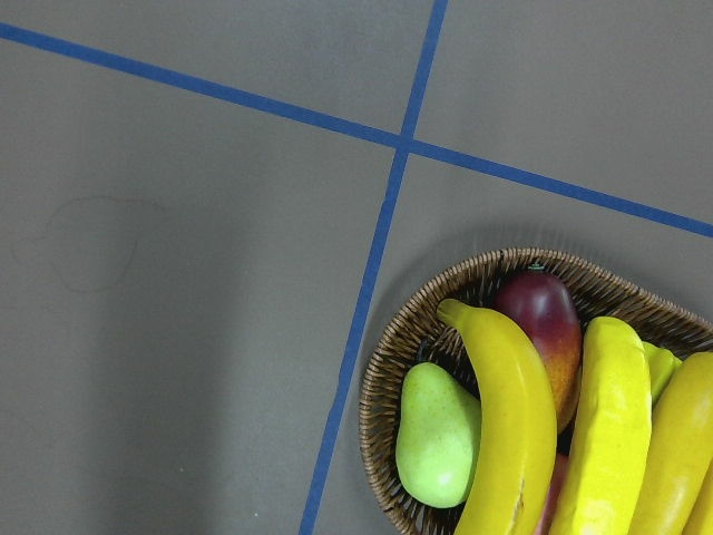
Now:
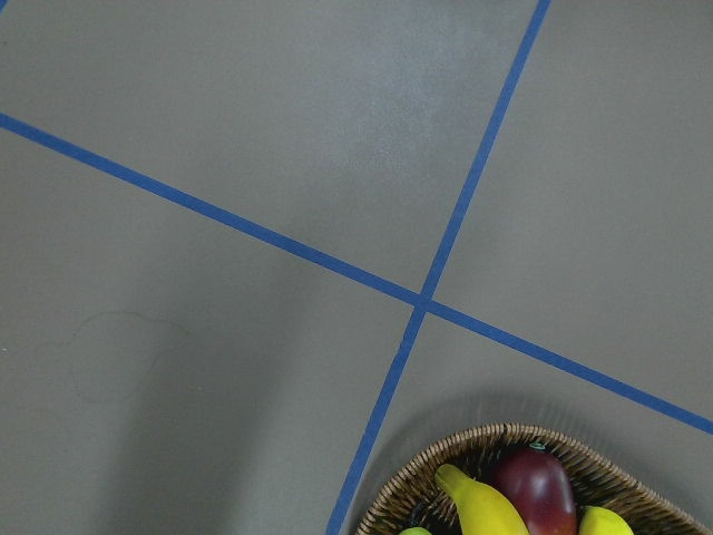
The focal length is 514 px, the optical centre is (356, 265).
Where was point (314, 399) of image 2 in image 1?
[306, 258]
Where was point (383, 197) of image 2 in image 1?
[346, 32]
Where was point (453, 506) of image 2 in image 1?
[459, 340]
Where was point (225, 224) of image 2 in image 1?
[178, 87]
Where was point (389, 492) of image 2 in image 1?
[392, 331]
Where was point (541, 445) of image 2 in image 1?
[540, 265]
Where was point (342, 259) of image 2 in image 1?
[312, 107]
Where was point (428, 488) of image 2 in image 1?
[432, 327]
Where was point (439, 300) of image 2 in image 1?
[421, 138]
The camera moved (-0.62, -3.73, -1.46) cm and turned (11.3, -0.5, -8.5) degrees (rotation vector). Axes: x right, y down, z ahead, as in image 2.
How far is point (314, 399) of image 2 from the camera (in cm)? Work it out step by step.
Match in image 1: (306, 258)
Lens distortion: small
Without the rotation = (306, 258) rotated by (-11.3, 0.5, 8.5) degrees = (304, 353)
Disparity in y = 353 - 399 = -46 px
Pixels from centre = 353 - 265 = 88 px
Depth = (focal length * move down - pixels from centre * move ahead) / disparity = (514 * (-3.73) - 88 * (-1.46)) / (-46) = (-1917.22 - (-128.48)) / (-46) = -1788.74 / (-46) = 38.9 cm
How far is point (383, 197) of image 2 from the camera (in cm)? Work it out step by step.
Match in image 1: (346, 32)
Lens distortion: small
Without the rotation = (346, 32) rotated by (-11.3, 0.5, 8.5) degrees = (376, 146)
Disparity in y = 146 - 197 = -51 px
Pixels from centre = 146 - 265 = -119 px
Depth = (focal length * move down - pixels from centre * move ahead) / disparity = (514 * (-3.73) - (-119) * (-1.46)) / (-51) = (-1917.22 - 173.74) / (-51) = -2090.96 / (-51) = 41.0 cm
